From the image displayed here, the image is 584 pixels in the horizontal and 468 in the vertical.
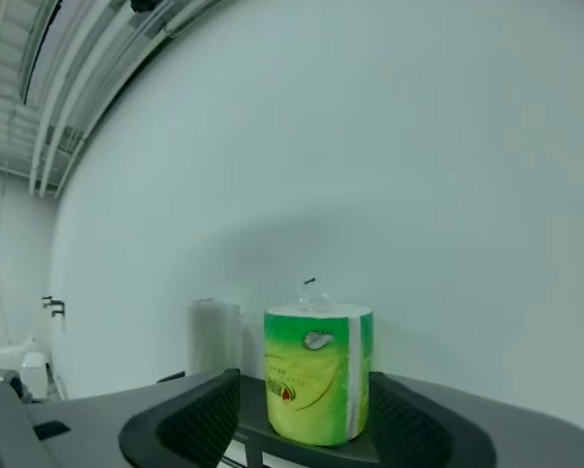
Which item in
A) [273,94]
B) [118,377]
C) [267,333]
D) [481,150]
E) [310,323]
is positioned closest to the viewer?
[310,323]

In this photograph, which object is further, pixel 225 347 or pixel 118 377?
pixel 118 377

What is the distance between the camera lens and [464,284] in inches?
6.33

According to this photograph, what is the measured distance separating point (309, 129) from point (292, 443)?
34.7 centimetres

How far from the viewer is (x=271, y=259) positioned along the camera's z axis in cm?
26.3

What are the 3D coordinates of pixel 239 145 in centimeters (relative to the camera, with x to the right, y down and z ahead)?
(-8.7, -14.9, 34.4)

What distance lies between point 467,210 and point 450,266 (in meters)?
0.060

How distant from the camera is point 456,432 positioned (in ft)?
0.103

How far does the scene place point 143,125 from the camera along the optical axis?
647mm

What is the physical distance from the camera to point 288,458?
105 mm

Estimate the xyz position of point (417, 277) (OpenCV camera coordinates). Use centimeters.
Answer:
(12.2, 4.0, 18.3)

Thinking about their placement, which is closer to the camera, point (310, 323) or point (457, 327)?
point (310, 323)

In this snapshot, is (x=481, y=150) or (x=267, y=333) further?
(x=481, y=150)

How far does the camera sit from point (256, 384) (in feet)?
0.703

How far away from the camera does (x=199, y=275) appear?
318 millimetres

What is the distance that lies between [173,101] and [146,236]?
0.430 meters

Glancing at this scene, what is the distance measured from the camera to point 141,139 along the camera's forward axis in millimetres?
611

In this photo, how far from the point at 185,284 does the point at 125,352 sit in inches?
13.25

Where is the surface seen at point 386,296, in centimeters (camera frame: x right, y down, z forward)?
(9.4, 6.1, 19.2)

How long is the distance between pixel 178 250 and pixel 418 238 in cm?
37.3

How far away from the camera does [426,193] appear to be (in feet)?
0.647

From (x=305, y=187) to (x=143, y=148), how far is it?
2.001 feet

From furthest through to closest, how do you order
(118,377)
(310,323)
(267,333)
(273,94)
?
(118,377) > (273,94) > (267,333) > (310,323)
